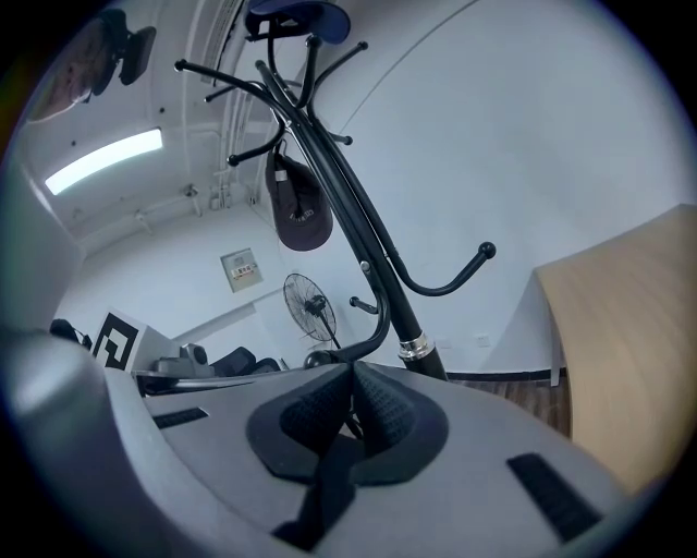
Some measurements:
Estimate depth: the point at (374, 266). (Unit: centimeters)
19.1 cm

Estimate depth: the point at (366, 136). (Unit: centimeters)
94.8 cm

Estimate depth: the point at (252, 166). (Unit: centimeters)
188.7 cm

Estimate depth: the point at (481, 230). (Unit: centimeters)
71.5 cm

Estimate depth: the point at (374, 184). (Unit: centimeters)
106.6 cm

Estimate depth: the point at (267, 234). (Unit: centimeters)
249.2 cm

